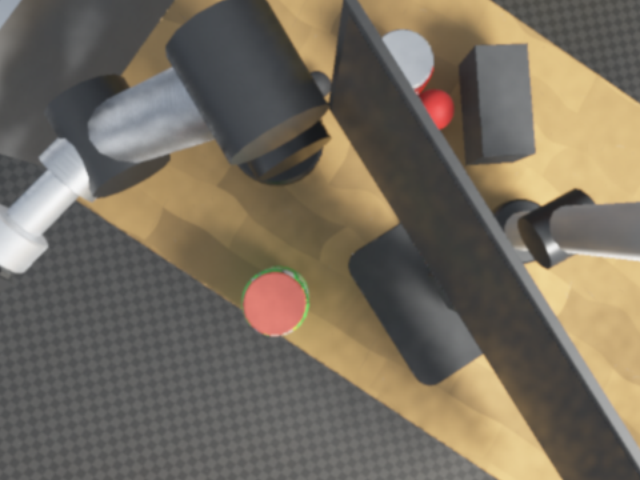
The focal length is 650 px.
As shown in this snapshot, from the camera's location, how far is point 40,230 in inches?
30.19

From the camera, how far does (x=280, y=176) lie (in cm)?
87.8

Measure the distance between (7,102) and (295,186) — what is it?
398 millimetres

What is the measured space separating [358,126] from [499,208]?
317 millimetres

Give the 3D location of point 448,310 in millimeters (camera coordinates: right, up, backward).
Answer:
(182, -98, -906)

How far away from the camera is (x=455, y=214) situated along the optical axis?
492 mm

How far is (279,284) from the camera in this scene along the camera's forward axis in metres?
0.777

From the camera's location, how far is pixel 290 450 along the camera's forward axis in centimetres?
183.1

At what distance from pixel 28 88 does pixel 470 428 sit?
775mm

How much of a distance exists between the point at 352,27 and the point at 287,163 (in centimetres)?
32.2

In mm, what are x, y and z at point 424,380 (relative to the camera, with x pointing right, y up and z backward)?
(147, -197, -904)

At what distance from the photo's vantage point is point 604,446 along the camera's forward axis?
1.584ft

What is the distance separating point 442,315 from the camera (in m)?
0.905

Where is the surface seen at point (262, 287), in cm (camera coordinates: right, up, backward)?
(-6.8, -5.6, -77.7)

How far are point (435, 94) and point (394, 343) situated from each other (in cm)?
35.0

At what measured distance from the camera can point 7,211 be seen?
29.91 inches

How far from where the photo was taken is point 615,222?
0.568 m
